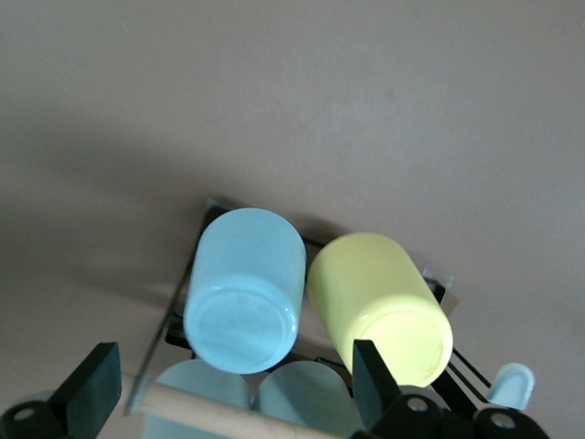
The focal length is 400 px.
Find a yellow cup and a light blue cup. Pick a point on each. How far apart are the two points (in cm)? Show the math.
Yellow cup: at (383, 301), depth ≈ 19.8 cm
Light blue cup: at (244, 301), depth ≈ 19.4 cm
Offset across the image ≈ 7.0 cm
Depth offset = 19.8 - 19.4 = 0.4 cm
Distance = √(offset across the image² + depth offset²) = √(7.0² + 0.4²) = 7.0 cm
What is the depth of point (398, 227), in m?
0.358
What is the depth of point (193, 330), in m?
0.197
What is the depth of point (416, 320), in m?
0.197
